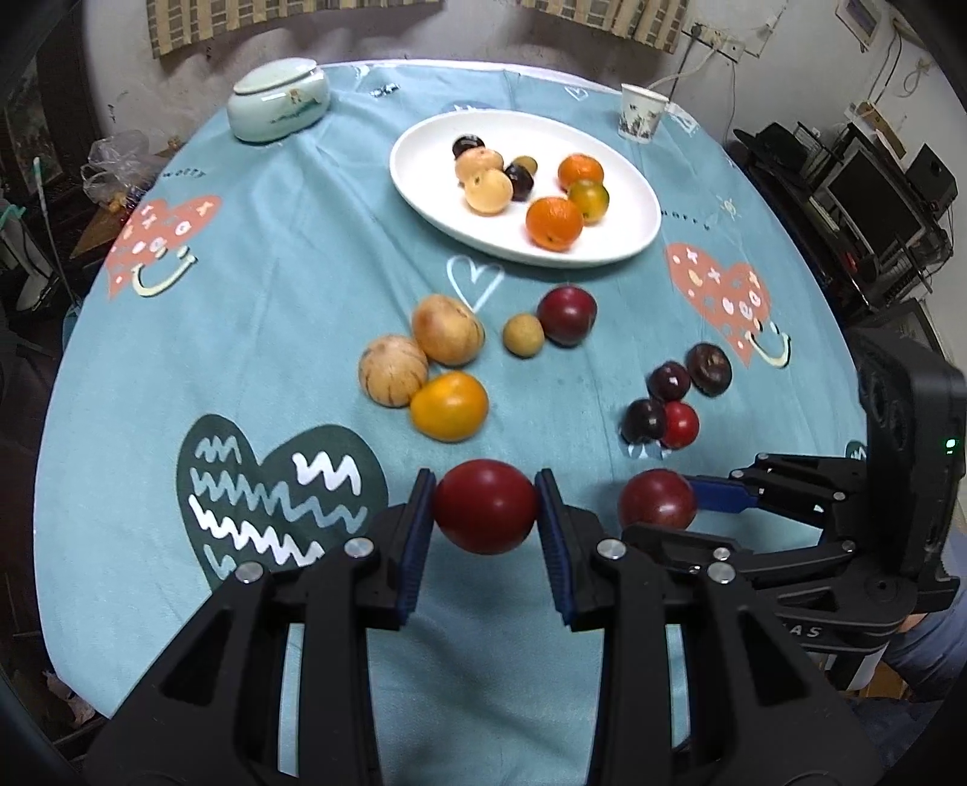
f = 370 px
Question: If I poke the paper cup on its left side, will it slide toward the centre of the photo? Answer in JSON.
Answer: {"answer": "no"}

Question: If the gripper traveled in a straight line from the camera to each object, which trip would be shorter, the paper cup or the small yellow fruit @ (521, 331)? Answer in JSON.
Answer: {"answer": "the small yellow fruit"}

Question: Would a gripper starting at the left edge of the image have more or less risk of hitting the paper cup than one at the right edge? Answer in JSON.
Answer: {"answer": "less"}

